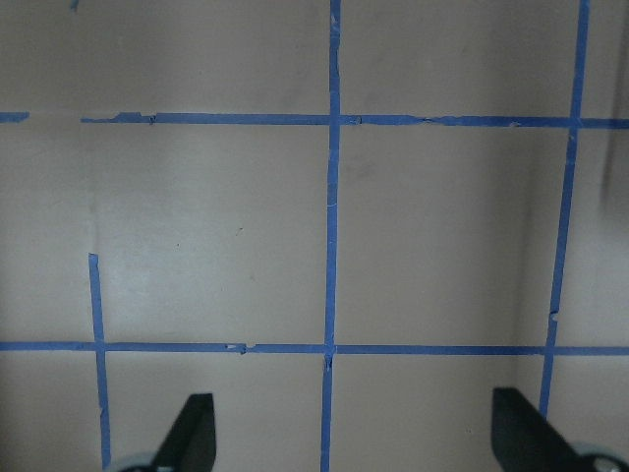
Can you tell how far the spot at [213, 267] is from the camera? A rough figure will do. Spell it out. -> forty-seven centimetres
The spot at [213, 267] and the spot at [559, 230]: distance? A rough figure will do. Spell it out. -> thirty-six centimetres
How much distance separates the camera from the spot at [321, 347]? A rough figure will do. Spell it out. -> forty-nine centimetres
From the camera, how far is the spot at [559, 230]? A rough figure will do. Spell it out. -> forty-seven centimetres
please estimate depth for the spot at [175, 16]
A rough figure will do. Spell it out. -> forty-three centimetres
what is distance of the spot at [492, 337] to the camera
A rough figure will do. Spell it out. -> forty-nine centimetres
